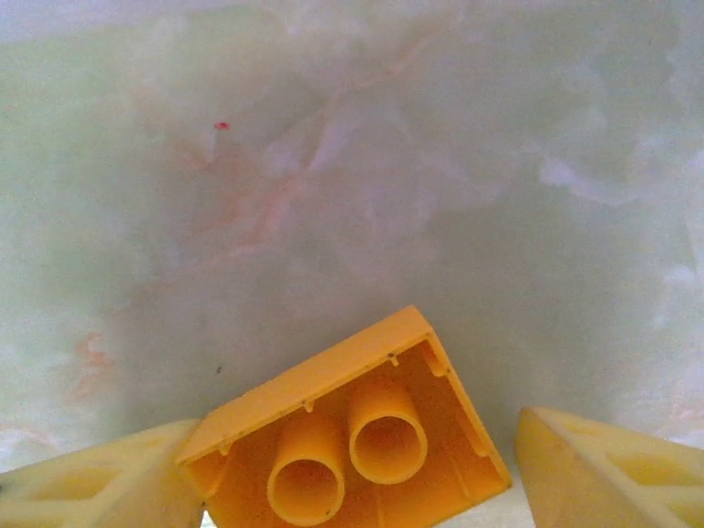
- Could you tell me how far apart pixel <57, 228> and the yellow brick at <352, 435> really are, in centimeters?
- 7.3 cm
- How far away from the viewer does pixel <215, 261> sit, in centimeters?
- 9.0 cm
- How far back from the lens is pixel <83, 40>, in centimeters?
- 8.4 cm
